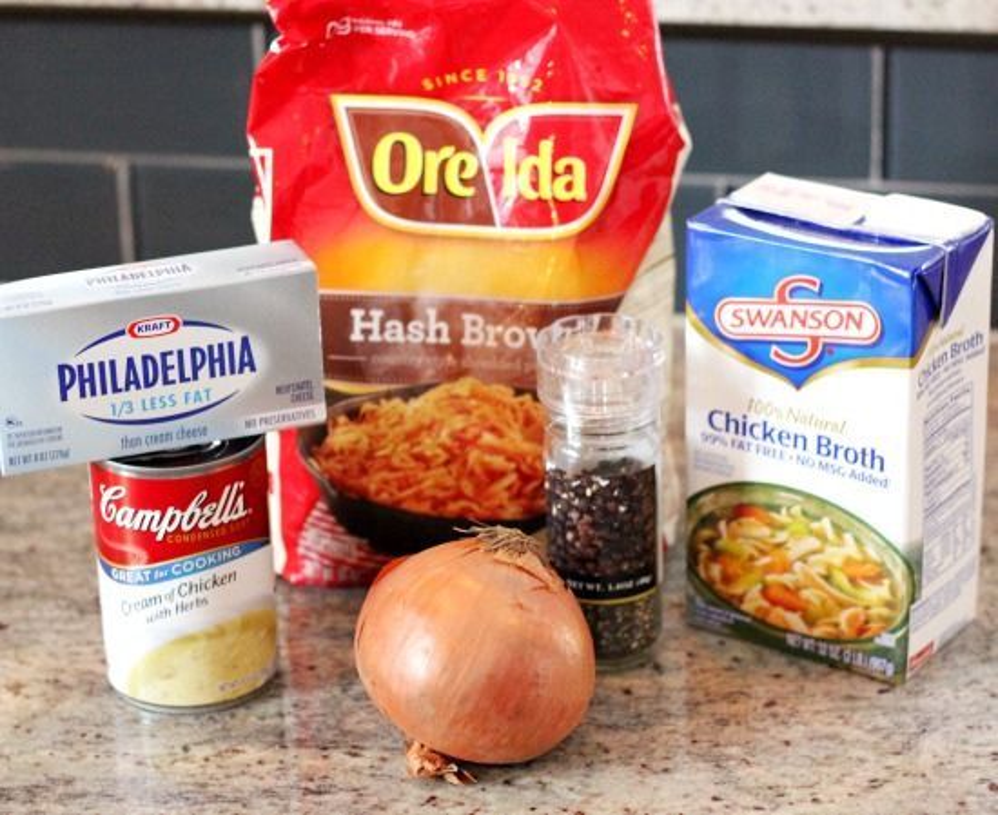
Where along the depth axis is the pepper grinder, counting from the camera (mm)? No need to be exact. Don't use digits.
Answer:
One thousand one hundred twenty-one millimetres.
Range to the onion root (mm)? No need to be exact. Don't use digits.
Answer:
One thousand seventy-six millimetres.
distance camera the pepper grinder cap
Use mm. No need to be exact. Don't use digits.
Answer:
One thousand one hundred twenty-one millimetres.
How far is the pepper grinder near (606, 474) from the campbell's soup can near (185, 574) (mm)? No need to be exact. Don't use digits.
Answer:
One hundred sixty millimetres.
